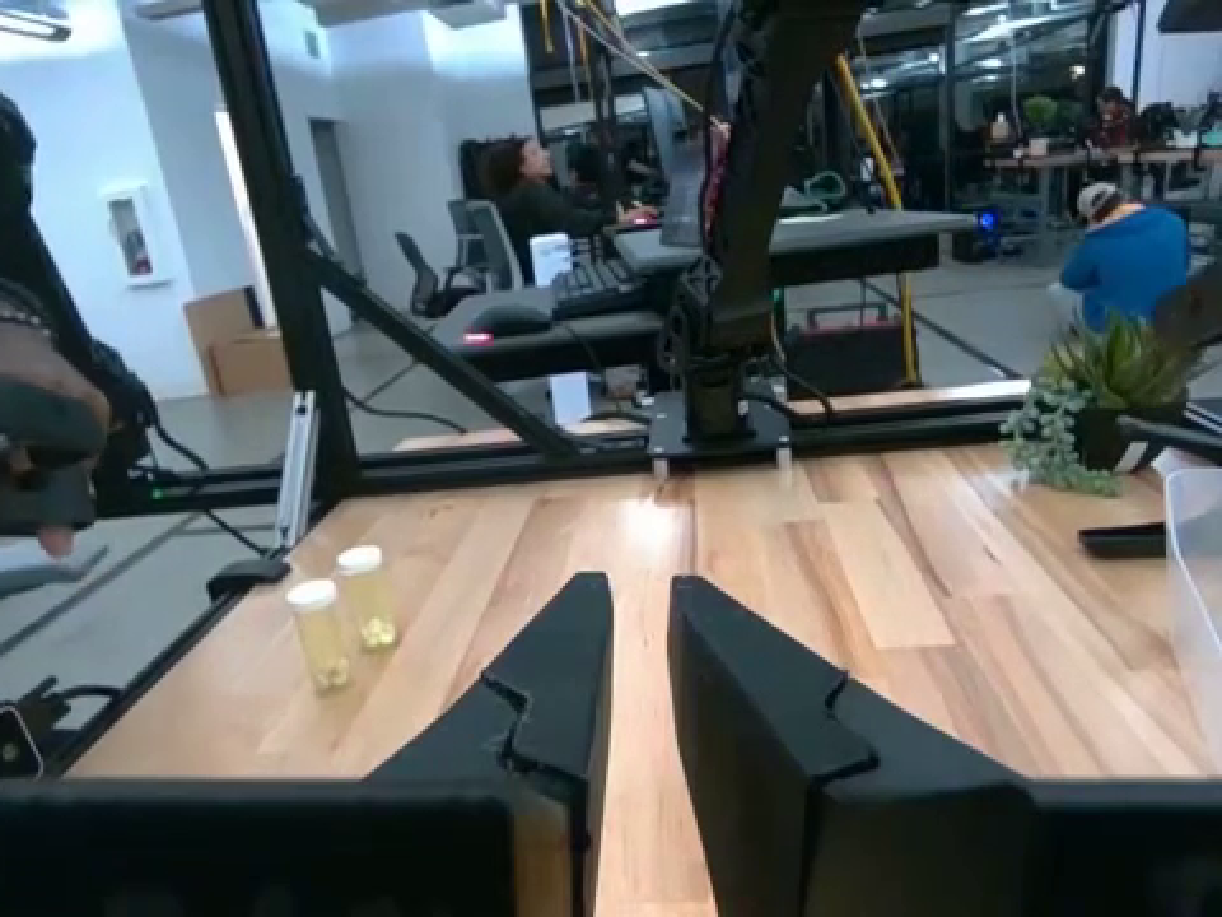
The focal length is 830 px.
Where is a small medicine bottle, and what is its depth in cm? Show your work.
Pixel: (362, 574)
Edge pixels: (356, 549), (379, 649)
Size in the image = √((379 − 356)² + (649 − 549)²) = 103 px
True size ≈ 6.4 cm
Depth = focal length × true size ÷ size in the image = 830 × 6.4 ÷ 103 = 51.6 cm
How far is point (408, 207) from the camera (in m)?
4.803
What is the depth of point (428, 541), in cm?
66.5
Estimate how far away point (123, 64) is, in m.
4.297
